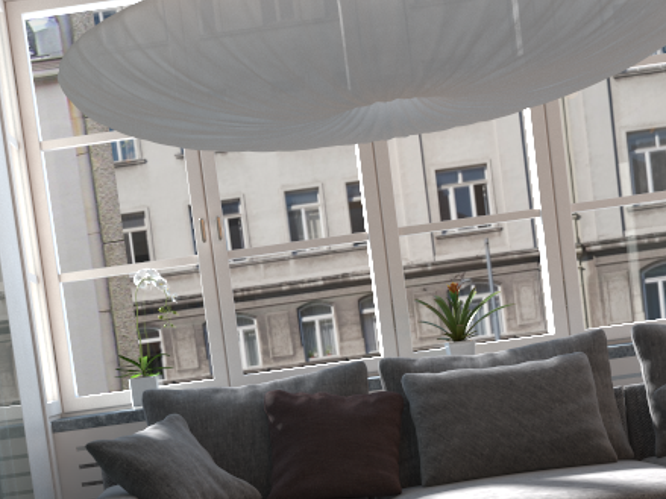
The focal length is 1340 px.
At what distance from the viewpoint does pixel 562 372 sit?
15.5 ft

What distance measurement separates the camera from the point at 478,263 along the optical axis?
58.9 metres

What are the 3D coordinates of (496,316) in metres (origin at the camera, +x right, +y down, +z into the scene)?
(6.96, 2.89, 58.49)

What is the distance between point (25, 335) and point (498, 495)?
177 centimetres

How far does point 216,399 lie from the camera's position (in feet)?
15.7

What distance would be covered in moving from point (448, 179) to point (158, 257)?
13.7 m

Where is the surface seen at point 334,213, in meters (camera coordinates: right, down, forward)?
(0.03, -1.56, 60.86)

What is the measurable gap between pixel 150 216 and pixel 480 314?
52.1 feet

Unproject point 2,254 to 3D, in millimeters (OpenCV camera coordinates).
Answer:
(-1113, 9, 4506)

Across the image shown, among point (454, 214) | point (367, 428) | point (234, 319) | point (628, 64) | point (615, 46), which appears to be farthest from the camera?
point (454, 214)

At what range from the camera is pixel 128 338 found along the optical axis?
61622 millimetres

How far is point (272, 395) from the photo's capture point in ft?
15.5

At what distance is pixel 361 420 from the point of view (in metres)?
4.62

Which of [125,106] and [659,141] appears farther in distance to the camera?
[659,141]

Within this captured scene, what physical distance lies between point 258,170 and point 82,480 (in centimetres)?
5701

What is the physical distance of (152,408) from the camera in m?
4.78

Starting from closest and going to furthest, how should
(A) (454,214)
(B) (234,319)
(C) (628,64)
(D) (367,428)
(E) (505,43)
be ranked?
(E) (505,43), (C) (628,64), (D) (367,428), (B) (234,319), (A) (454,214)

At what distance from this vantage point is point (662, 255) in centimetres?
5428

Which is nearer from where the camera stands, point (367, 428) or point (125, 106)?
point (125, 106)

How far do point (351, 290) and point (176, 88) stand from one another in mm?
57716

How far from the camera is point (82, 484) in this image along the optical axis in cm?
512

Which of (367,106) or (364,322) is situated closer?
(367,106)

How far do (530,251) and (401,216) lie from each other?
5809 mm
